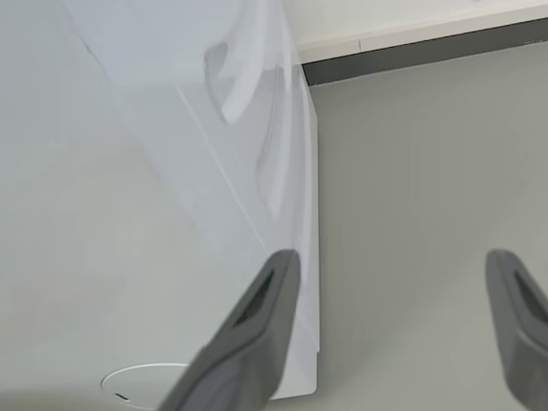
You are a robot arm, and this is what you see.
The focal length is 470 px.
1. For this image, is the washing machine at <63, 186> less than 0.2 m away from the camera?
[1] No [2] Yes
1
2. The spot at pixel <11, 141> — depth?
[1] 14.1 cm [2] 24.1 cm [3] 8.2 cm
2
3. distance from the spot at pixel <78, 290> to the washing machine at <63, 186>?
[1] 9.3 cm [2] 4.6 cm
1
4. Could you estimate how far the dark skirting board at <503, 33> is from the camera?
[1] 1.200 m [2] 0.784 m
2
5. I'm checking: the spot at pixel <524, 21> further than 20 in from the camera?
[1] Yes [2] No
1
